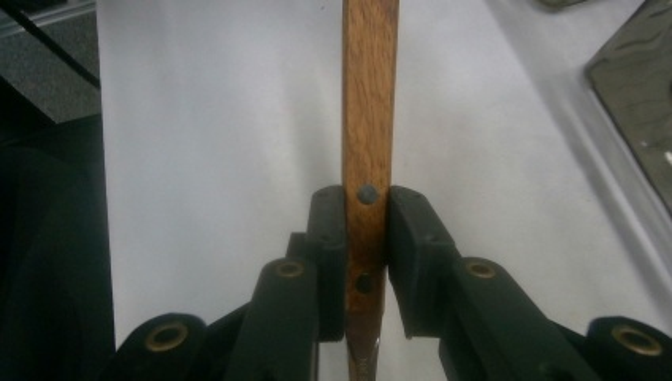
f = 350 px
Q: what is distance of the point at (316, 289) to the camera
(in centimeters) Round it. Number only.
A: 6
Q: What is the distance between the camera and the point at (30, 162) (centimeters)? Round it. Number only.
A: 25
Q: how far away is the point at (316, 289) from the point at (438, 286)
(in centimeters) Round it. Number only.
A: 3
